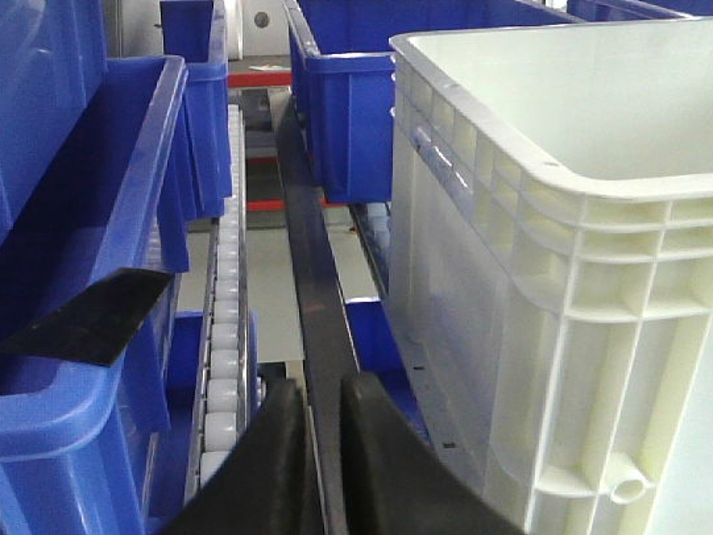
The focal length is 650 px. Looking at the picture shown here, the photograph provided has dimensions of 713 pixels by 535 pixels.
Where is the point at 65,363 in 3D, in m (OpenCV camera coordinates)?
(-0.091, 0.030, 0.201)

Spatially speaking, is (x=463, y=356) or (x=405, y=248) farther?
(x=405, y=248)

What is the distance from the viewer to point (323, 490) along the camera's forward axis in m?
0.363

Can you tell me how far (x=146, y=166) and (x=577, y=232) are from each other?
0.772 ft

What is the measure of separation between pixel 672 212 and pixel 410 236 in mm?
257

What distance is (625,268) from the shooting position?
23.4 centimetres

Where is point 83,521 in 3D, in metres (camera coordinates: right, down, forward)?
(-0.091, 0.085, 0.216)

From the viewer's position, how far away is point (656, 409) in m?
0.275

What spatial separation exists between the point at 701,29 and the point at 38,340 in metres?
0.458

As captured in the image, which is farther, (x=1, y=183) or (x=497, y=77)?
(x=497, y=77)

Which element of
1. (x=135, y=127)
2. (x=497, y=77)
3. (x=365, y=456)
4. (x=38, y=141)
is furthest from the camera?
(x=135, y=127)

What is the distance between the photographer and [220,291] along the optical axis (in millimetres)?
601

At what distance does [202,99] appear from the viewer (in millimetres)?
608

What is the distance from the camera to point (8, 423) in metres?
0.179

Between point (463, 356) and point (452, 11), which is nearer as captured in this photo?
point (463, 356)

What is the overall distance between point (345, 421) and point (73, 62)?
0.431 m

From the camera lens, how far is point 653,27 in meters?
0.454

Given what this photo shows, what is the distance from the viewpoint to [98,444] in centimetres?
23.4

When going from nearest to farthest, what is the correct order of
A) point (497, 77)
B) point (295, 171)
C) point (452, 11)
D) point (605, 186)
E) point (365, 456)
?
point (365, 456), point (605, 186), point (497, 77), point (295, 171), point (452, 11)

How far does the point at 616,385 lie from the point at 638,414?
2.8 cm

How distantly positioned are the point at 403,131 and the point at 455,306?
0.137 m

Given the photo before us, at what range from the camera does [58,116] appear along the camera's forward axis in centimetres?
41.8

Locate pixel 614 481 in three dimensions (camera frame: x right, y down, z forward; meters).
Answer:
(0.106, 0.089, 0.282)
